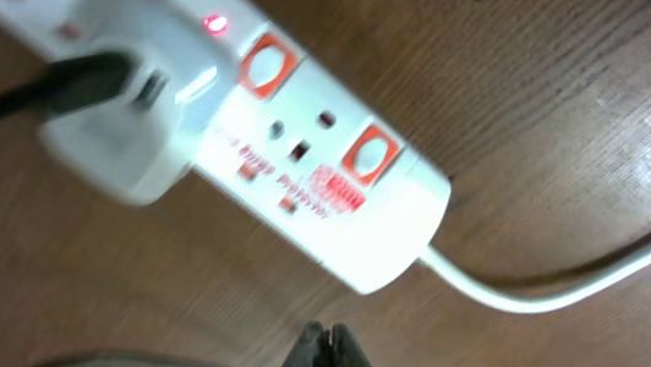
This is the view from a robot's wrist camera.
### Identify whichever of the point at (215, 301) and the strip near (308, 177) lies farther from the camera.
The point at (215, 301)

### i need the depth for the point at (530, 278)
21.0 cm

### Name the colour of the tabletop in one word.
Brown

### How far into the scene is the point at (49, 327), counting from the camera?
25.3 cm

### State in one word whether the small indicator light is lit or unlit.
Lit

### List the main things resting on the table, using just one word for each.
Extension, adapter, cables

